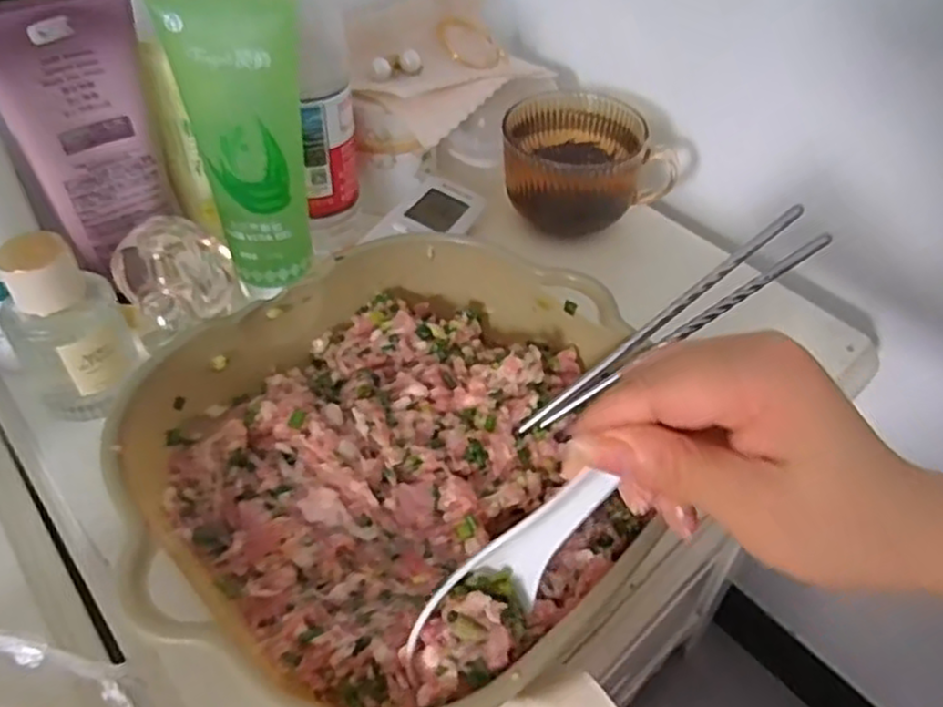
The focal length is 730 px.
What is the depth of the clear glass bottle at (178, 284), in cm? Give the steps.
Edges: (147, 219), (200, 324)
True size ≈ 6.6 cm
Apparent size = √((200 - 147)² + (324 - 219)²) = 118 px
Depth = focal length · true size / apparent size = 730 · 6.6 / 118 = 40.8 cm
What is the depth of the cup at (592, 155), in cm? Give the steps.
Edges: (502, 161), (680, 161)
True size ≈ 13.3 cm
Apparent size = 680 - 502 = 178 px
Depth = focal length · true size / apparent size = 730 · 13.3 / 178 = 54.5 cm
